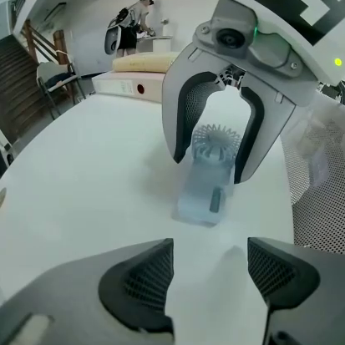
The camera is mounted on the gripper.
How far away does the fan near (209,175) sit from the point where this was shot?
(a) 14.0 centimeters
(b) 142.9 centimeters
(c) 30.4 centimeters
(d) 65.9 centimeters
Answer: a
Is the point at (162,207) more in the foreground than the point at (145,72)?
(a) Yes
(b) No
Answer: a
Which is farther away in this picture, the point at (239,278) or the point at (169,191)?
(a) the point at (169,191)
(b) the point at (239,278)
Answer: a
